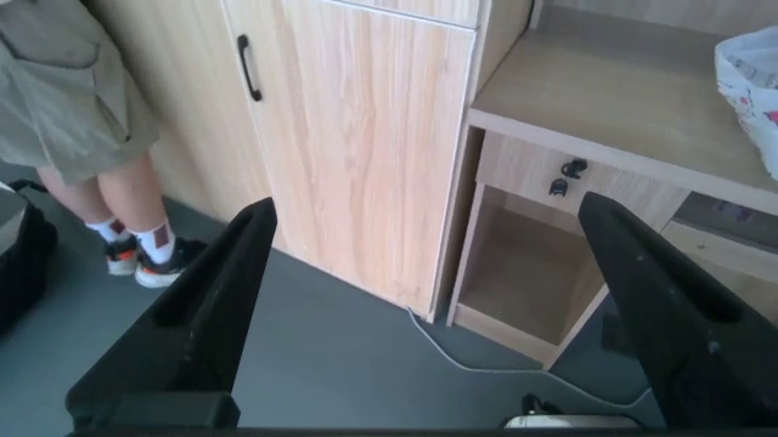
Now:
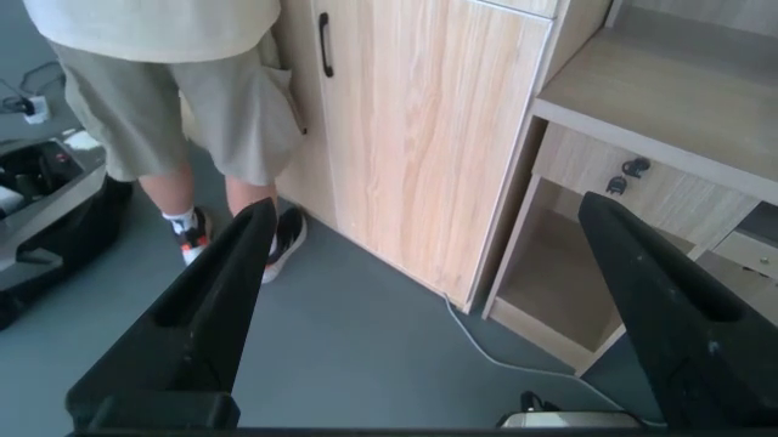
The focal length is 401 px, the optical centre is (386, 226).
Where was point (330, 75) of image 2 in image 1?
[258, 99]
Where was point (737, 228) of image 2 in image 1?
[673, 218]
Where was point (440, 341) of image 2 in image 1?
[408, 356]
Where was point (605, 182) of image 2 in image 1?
[548, 185]
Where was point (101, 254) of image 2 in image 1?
[26, 313]
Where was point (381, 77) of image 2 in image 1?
[311, 97]
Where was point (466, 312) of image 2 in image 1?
[430, 321]
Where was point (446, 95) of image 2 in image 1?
[380, 111]
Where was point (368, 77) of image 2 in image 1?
[298, 98]
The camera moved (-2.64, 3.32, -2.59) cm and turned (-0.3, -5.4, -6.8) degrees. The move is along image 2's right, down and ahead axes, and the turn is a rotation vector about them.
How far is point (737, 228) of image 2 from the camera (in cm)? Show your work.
In image 1: (673, 218)
Lens distortion: small
Corrected for the turn = (673, 218) rotated by (0.3, 5.4, 6.8) degrees = (733, 254)
Parallax in y = 254 - 228 = 26 px
Pixels from centre = 254 - 226 = 28 px
Depth = (focal length · move down - pixels from centre · move ahead) / parallax = (401 · 3.32 - 28 · (-2.59)) / 26 = (1331.32 - (-72.52)) / 26 = 1403.84 / 26 = 54.0 cm
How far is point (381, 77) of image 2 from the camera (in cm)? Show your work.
In image 1: (311, 97)
Lens distortion: small
Corrected for the turn = (311, 97) rotated by (0.3, 5.4, 6.8) degrees = (365, 90)
Parallax in x = 365 - 381 = -16 px
Pixels from centre = 365 - 386 = -21 px
Depth = (focal length · move right - pixels from centre · move ahead) / parallax = (401 · (-2.64) - (-21) · (-2.59)) / (-16) = (-1058.64 - 54.39) / (-16) = -1113.03 / (-16) = 69.6 cm
